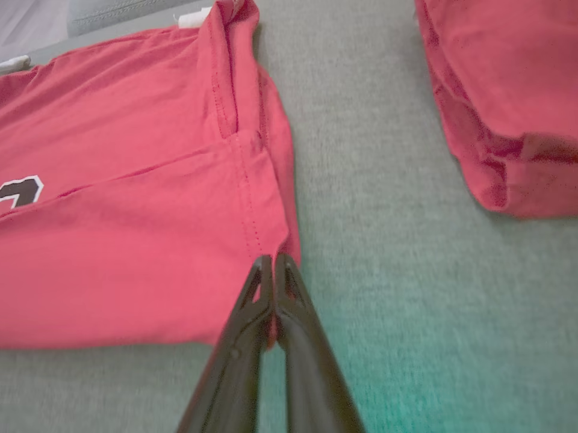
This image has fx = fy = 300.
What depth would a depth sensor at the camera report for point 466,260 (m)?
0.119 meters
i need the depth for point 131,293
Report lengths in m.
0.127 meters
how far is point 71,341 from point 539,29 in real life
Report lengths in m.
0.233 meters
